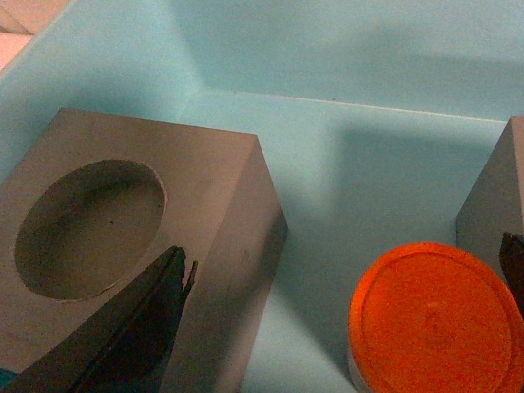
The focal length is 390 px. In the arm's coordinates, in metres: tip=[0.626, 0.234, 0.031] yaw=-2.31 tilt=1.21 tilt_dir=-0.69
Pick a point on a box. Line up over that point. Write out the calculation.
Box: at (110, 190)
Spot straight below the gripper: (335, 350)
Error right in the image ≈ -0.084 m
Error up in the image ≈ 0.041 m
Image right, in the arm's axes = (cos(yaw), sin(yaw)) = (cos(-2.31), sin(-2.31)) = (-0.674, -0.739)
Image up, in the arm's axes = (-sin(yaw), cos(yaw)) = (0.739, -0.674)
Move = error right · image right + error up · image up = -0.084 · (-0.674, -0.739) + 0.041 · (0.739, -0.674) = (0.087, 0.034) m
New position = tip + move = (0.626, 0.234) + (0.087, 0.034) = (0.713, 0.268) m
Distance to move = √(0.087² + 0.034²) = 0.093 m
Lined up before moving (within 0.02 m)? 0.093 ≥ 0.02, so no
